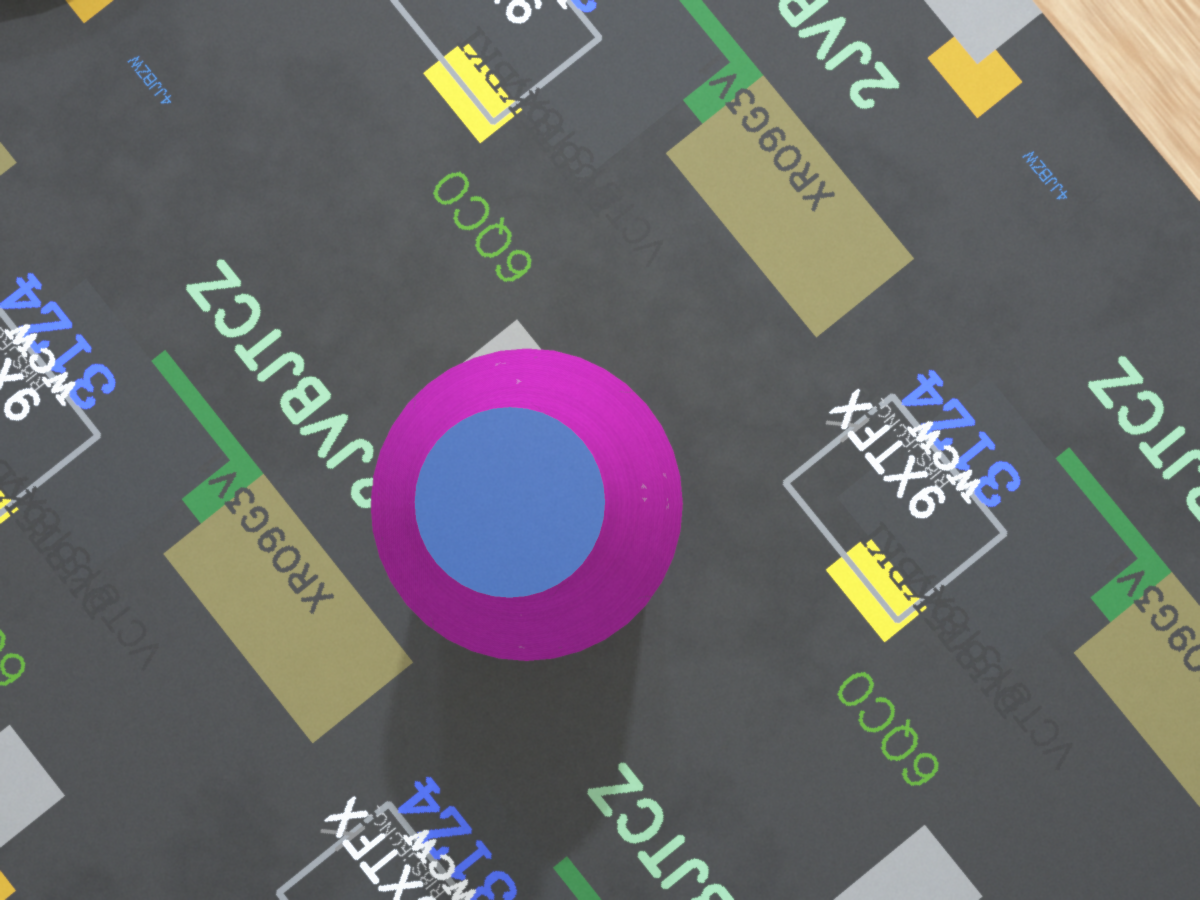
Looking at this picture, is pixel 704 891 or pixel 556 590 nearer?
pixel 556 590

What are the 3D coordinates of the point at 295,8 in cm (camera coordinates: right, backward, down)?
(-8.5, -37.3, -12.3)

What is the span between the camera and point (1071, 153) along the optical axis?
1.218 feet

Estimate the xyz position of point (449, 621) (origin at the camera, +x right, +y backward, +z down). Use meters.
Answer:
(-0.028, -0.250, 0.032)

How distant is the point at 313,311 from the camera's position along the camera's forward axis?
14.54 inches

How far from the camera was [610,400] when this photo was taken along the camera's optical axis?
0.250 m

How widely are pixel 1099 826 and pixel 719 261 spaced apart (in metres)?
0.186

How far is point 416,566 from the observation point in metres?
0.244

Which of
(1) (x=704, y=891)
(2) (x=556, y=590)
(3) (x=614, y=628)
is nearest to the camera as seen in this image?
(2) (x=556, y=590)

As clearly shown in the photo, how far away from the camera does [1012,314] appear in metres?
0.369

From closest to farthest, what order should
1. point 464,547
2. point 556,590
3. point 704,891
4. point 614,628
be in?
1. point 464,547
2. point 556,590
3. point 614,628
4. point 704,891

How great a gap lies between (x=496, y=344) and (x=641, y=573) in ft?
0.445

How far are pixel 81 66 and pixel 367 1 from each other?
82 millimetres

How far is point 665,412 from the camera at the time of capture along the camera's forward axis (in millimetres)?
368

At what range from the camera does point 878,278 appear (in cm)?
37.0

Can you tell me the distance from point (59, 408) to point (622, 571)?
0.659ft

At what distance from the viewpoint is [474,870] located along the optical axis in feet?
1.189

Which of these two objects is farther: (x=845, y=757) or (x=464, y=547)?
(x=845, y=757)

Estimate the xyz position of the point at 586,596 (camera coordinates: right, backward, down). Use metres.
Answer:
(-0.002, -0.240, 0.026)

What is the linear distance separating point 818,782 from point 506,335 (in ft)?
0.489

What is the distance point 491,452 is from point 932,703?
200mm

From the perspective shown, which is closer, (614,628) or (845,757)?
(614,628)

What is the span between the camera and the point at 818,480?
367mm
